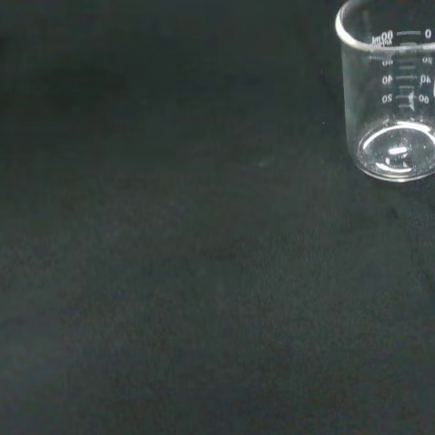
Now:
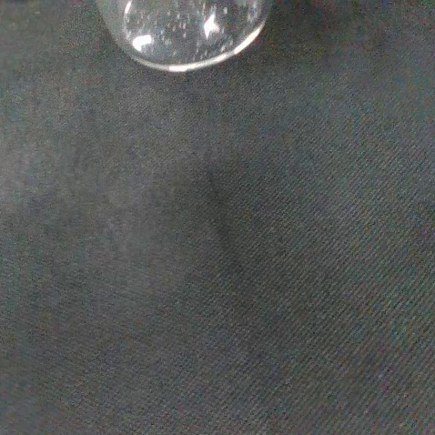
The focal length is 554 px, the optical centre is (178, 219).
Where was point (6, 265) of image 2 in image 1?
[310, 327]
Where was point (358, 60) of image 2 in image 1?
out of view
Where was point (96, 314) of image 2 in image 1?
[375, 354]
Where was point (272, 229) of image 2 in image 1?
out of view
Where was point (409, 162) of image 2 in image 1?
out of view
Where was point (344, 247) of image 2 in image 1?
out of view
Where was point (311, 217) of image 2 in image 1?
out of view
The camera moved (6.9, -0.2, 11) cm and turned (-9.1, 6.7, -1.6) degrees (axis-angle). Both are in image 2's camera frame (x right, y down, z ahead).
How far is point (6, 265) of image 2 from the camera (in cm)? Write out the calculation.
In image 1: (310, 327)
Lens distortion: small
Without the rotation = (310, 327) rotated by (9.1, -6.7, 1.6) degrees = (240, 239)
Parallax in x = 240 - 6 = 234 px
Pixels from centre = 240 - 178 = 62 px
Depth = (focal length * move right - pixels from centre * move ahead) / parallax = (554 * 6.9 - 62 * 11) / 234 = (3822.6 - 682) / 234 = 3140.6 / 234 = 13.4 cm
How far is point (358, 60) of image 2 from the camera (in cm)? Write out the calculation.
In image 1: out of view, so can't triangulate
Estimated depth: about 15.1 cm
